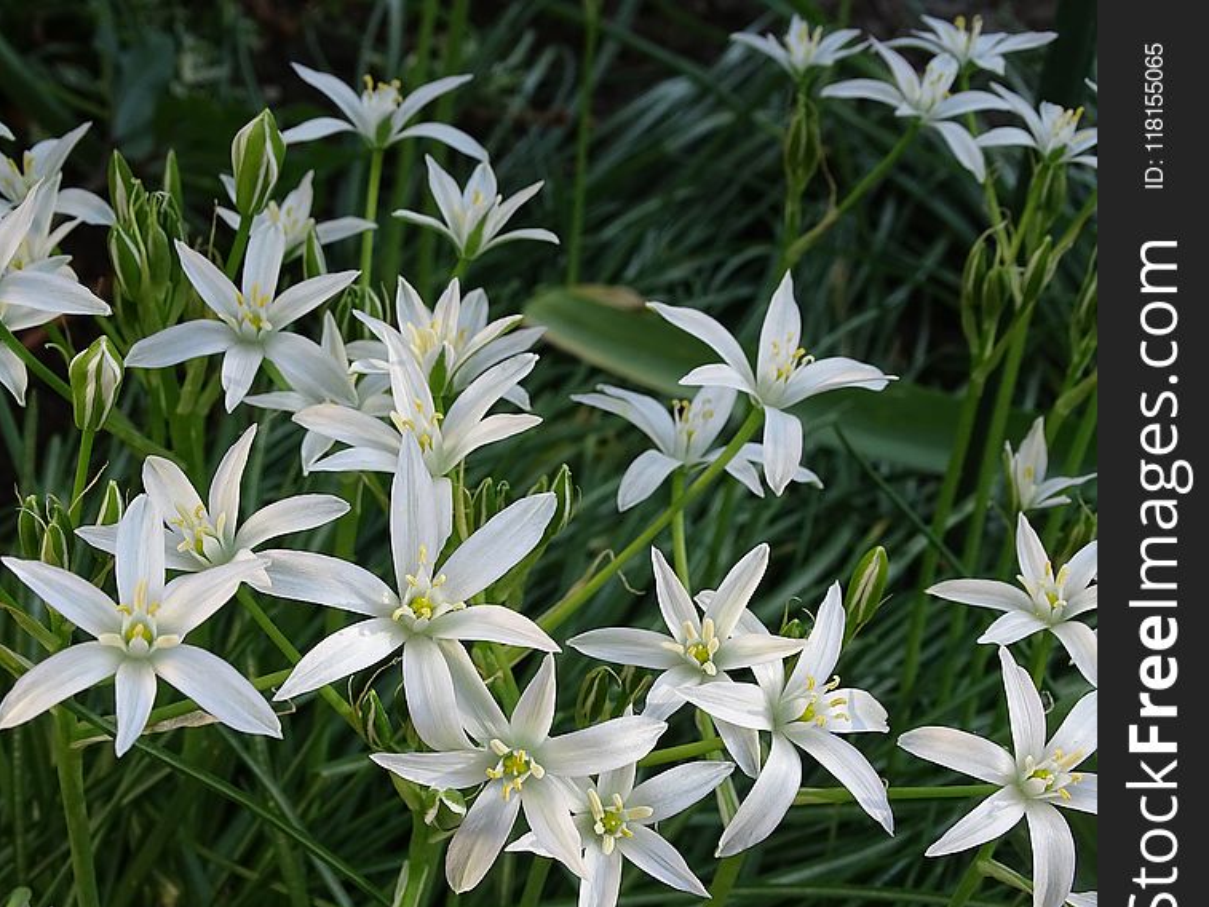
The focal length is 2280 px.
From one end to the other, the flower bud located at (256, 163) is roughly 1.6 cm.
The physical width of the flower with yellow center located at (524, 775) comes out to 3.6 cm.
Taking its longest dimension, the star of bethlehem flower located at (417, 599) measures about 4.4 cm.
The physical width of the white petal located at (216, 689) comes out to 0.6 cm.
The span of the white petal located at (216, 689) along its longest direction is 1.8 cm.
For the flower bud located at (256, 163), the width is 0.8 cm.
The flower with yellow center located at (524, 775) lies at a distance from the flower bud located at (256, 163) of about 11.1 cm.
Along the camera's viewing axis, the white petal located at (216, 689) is 28.2 cm out.
